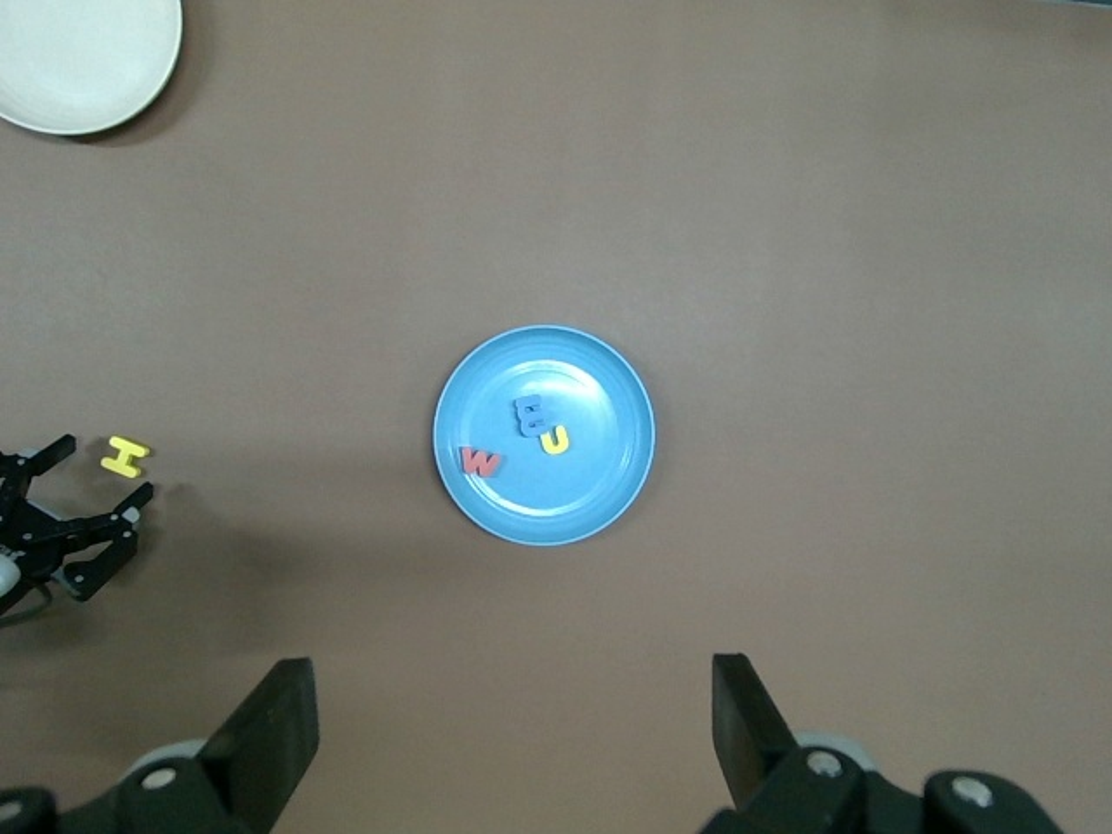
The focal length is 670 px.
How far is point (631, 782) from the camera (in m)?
0.651
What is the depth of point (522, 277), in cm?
61.4
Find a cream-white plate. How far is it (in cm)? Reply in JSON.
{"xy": [79, 72], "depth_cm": 57.1}
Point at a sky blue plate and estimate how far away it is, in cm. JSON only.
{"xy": [608, 496], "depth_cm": 61.9}
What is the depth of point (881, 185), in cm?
62.8
